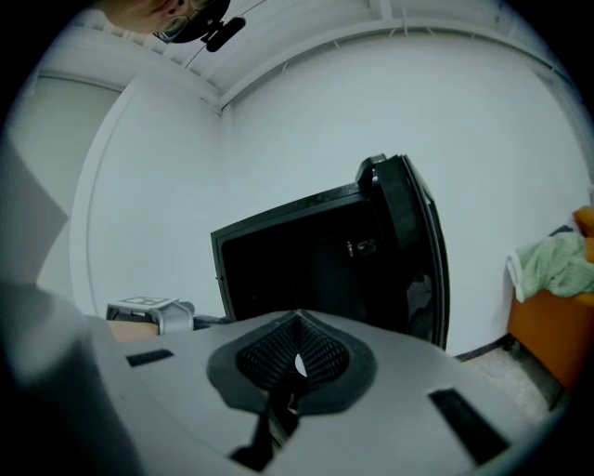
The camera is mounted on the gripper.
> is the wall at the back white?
Yes, it's white.
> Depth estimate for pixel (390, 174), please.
roughly 14.7 cm
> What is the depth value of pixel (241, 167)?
roughly 102.1 cm
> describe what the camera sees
A fisheye view over a grey gripper with black fingers shows a black box-like appliance against white walls, with an orange piece of furniture draped in pale green cloth on the right and part of a person's head at the top.
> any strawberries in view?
No, there are no strawberries in view.
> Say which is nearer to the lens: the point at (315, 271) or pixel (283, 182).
the point at (315, 271)
